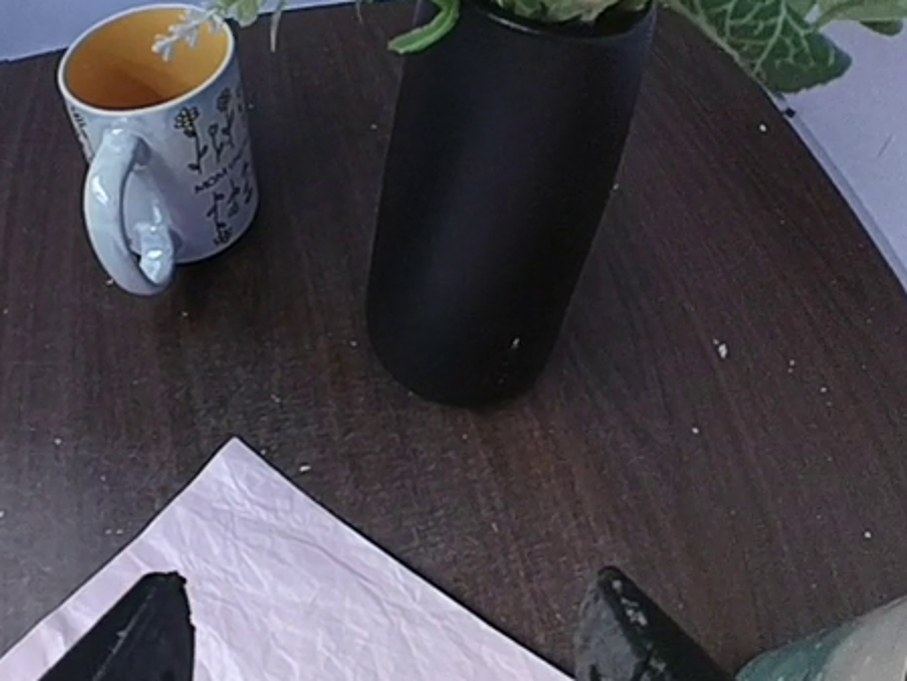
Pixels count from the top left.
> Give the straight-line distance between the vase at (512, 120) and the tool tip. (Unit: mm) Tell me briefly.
From the fingertips, the distance to the vase at (512, 120) comes to 141 mm.
